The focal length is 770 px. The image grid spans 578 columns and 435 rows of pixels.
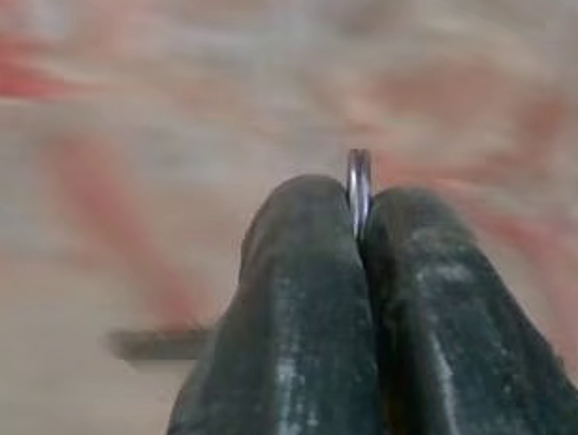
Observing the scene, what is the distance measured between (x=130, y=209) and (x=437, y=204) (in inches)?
11.41

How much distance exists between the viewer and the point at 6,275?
332 mm

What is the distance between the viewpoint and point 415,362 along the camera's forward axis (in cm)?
6.1

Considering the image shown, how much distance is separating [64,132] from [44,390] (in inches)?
4.88

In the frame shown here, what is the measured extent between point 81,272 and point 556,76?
400mm

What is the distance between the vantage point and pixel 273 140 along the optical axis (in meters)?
0.41

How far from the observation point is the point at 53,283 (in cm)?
34.6

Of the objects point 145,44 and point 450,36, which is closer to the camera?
point 145,44

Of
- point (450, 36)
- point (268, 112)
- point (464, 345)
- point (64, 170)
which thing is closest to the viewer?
point (464, 345)

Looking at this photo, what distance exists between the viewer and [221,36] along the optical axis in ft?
1.20

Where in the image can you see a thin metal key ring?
(356,174)

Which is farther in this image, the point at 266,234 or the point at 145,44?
the point at 145,44

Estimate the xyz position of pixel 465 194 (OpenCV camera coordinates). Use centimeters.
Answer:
(12.5, -1.7, 54.0)

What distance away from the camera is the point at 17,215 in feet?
1.07

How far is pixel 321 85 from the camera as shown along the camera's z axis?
417 mm

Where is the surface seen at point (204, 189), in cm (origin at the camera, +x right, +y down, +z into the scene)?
(-4.3, -1.5, 38.4)

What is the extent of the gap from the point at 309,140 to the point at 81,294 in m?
0.15

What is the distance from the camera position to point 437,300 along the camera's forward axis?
2.58 inches
